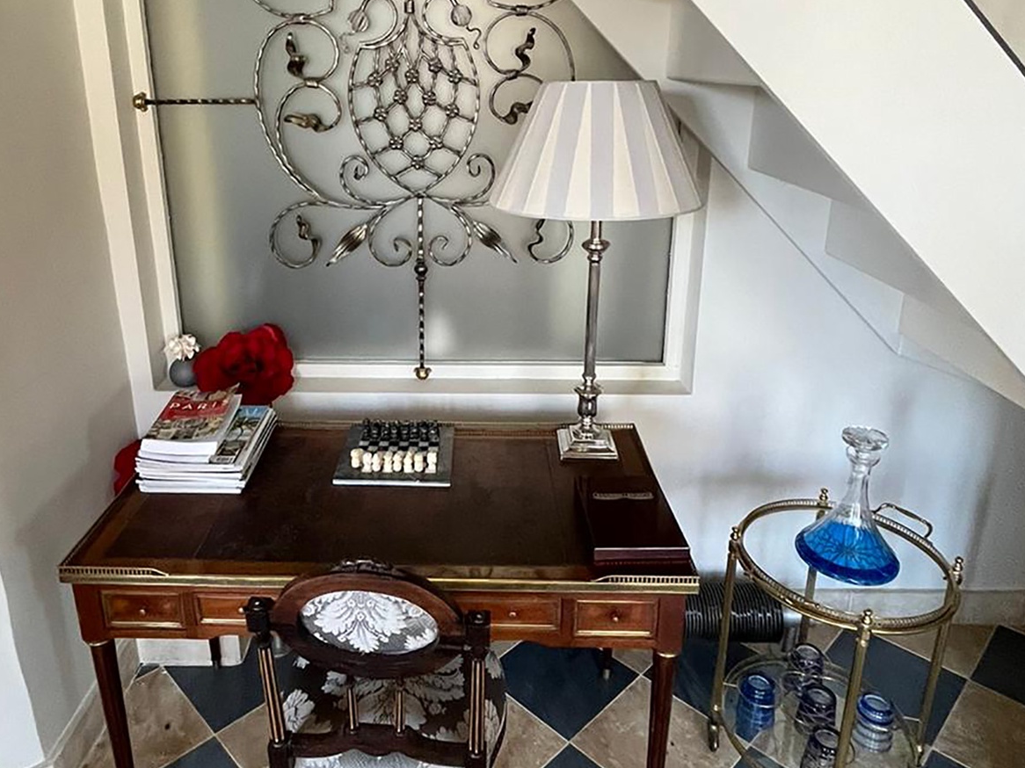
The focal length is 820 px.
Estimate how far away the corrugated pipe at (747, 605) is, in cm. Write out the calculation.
Edge pixels: (685, 613), (788, 622)
Actual span ≈ 27.0 cm
Span in the image = √((788 − 685)² + (622 − 613)²) = 103 px
Distance = focal length × actual span ÷ span in the image = 820 × 27.0 ÷ 103 = 215.0 cm
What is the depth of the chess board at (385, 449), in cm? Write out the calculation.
Edge pixels: (339, 456), (452, 456)
Actual span ≈ 24.5 cm
Span in the image = 452 − 339 = 113 px
Distance = focal length × actual span ÷ span in the image = 820 × 24.5 ÷ 113 = 177.8 cm
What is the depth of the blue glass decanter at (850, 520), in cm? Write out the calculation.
Edge pixels: (847, 426), (863, 587)
Actual span ≈ 33.0 cm
Span in the image = √((863 − 847)² + (587 − 426)²) = 162 px
Distance = focal length × actual span ÷ span in the image = 820 × 33.0 ÷ 162 = 167.0 cm
